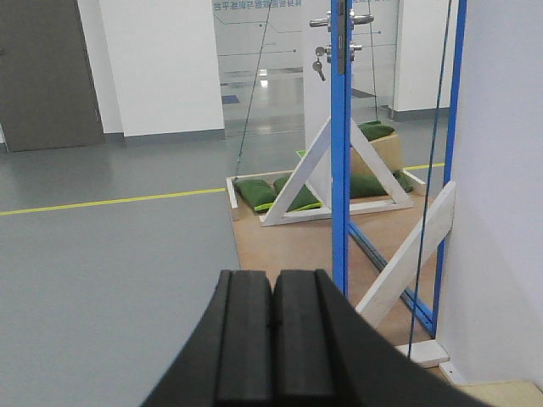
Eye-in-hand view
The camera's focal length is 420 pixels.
sensor-to-point at column 98, row 390 distance:
132 cm
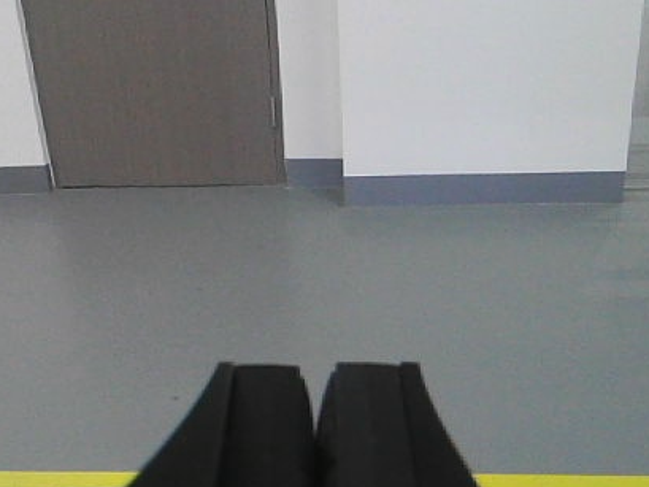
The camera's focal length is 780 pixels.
sensor-to-point at column 145, row 319 distance:
205 cm
